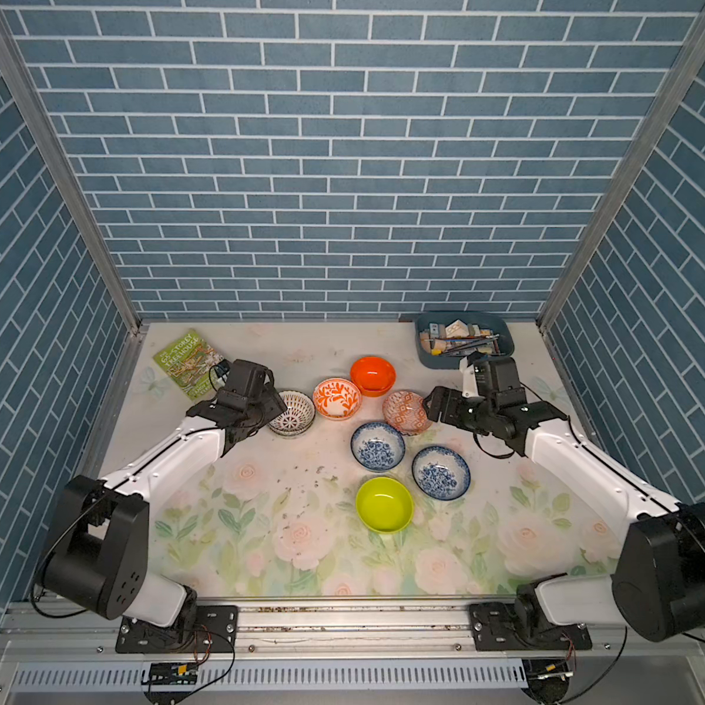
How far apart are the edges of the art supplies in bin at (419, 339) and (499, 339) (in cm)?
21.8
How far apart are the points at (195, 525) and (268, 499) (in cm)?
15.2
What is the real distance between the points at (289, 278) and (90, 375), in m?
0.551
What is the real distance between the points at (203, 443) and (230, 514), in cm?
37.0
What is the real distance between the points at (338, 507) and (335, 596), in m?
0.164
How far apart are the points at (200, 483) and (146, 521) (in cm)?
48.1
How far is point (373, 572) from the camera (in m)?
0.817
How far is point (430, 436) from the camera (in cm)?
100.3
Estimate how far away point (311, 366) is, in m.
1.132
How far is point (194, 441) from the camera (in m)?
0.574
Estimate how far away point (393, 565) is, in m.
0.824
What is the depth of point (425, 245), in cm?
107.8
